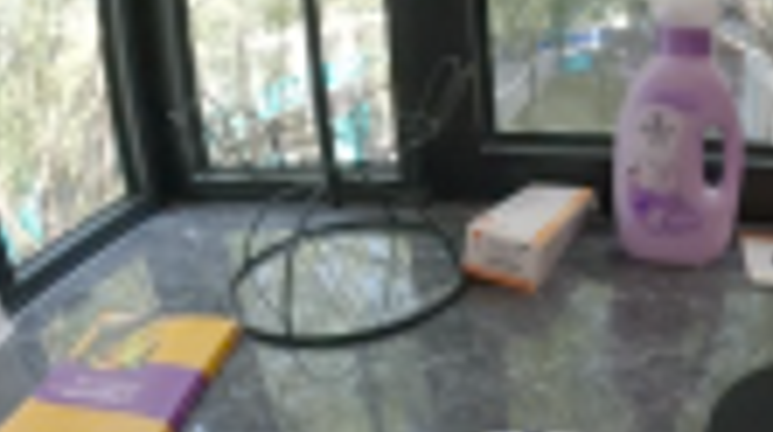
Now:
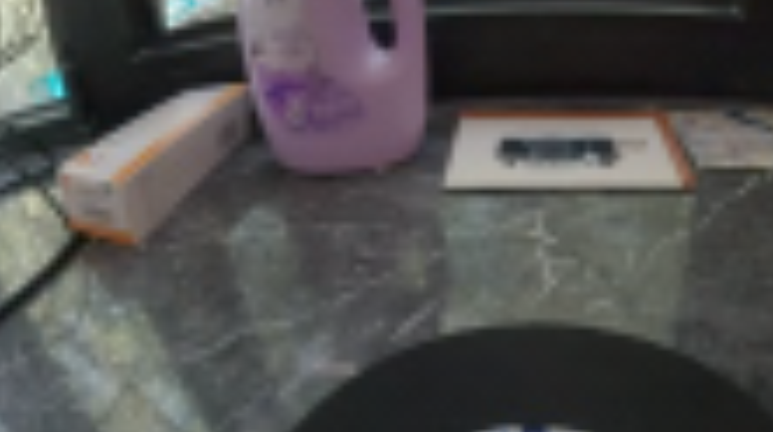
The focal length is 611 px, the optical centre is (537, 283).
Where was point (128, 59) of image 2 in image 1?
[478, 148]
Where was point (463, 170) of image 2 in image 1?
[754, 272]
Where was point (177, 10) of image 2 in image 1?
[514, 118]
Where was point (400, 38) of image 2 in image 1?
[725, 178]
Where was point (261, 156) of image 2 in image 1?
[606, 243]
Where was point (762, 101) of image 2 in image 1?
out of view
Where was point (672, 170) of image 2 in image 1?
out of view
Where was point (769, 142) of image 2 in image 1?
out of view
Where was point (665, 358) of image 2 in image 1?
out of view
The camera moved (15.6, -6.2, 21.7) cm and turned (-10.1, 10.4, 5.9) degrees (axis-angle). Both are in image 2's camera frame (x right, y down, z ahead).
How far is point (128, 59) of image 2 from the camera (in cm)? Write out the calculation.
In image 1: (478, 148)
Lens distortion: too large to triangulate
Depth ≈ 43.5 cm
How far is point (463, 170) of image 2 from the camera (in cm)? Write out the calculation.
In image 1: (754, 272)
Lens distortion: too large to triangulate
Depth ≈ 39.7 cm
